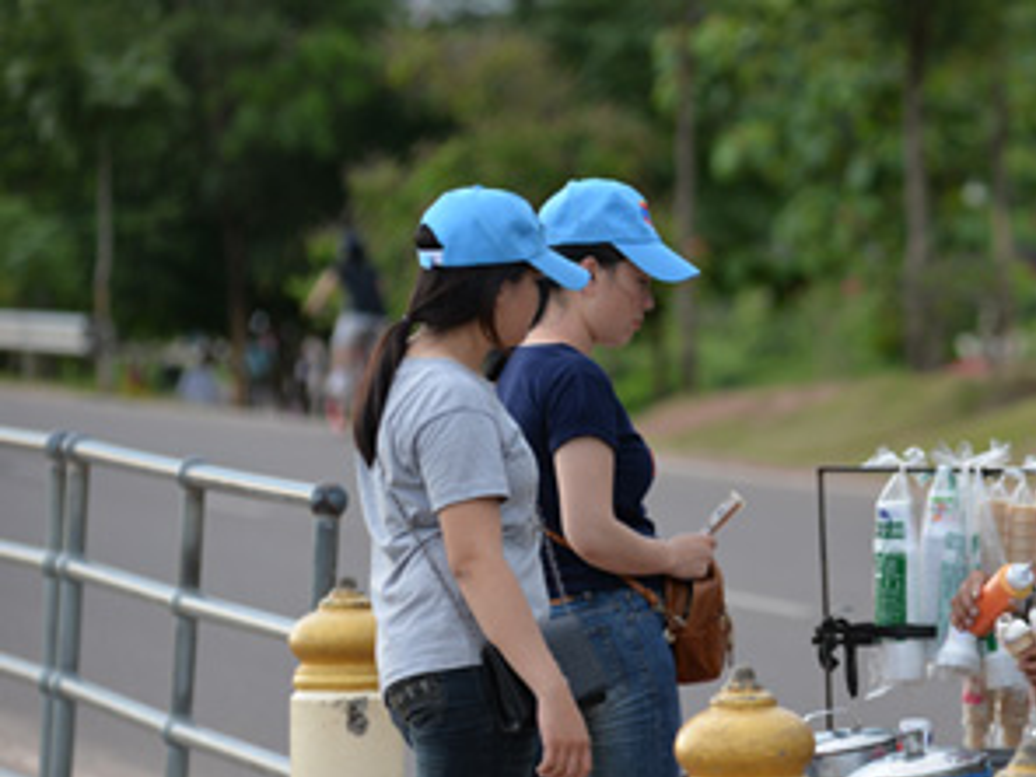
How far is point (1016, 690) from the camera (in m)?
10.155
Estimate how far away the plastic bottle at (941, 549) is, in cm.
1006.3
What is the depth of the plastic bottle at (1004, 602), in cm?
965.5
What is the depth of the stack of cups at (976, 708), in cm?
1020.7
